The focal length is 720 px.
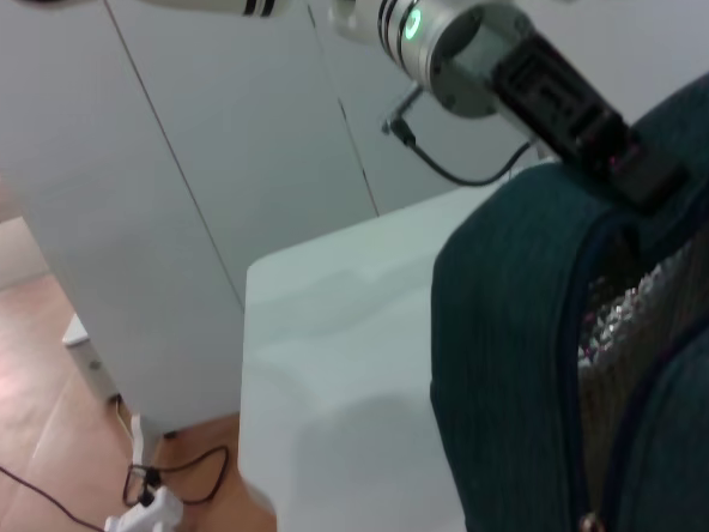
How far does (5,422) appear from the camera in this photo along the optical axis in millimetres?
2318

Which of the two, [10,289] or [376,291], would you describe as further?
[10,289]

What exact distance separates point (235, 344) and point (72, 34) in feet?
2.429

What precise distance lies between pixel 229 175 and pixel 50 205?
0.383 metres

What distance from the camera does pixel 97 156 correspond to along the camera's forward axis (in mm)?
1469

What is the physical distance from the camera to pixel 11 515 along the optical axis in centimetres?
182.9

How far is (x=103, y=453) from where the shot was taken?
1980mm

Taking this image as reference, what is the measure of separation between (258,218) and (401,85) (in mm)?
406

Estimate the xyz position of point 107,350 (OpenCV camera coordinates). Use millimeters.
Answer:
(-578, 198, 1705)

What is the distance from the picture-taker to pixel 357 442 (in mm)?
448

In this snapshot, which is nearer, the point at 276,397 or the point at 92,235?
the point at 276,397

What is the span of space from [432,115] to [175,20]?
51.2 centimetres

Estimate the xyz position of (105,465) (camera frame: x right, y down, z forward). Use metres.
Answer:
(-0.653, 0.525, 1.921)

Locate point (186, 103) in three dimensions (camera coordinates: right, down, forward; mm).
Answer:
(-326, -315, 1415)

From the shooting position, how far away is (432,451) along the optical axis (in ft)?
1.377

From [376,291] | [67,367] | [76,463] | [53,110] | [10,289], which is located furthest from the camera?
[10,289]

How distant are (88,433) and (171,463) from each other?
428 mm

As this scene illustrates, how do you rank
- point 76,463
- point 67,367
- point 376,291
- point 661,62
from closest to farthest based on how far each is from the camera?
1. point 376,291
2. point 661,62
3. point 76,463
4. point 67,367

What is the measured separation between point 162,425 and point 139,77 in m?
0.872

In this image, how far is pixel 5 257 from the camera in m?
3.817

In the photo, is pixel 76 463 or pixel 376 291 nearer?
pixel 376 291

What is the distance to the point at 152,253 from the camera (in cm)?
157.5

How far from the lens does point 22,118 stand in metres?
1.432
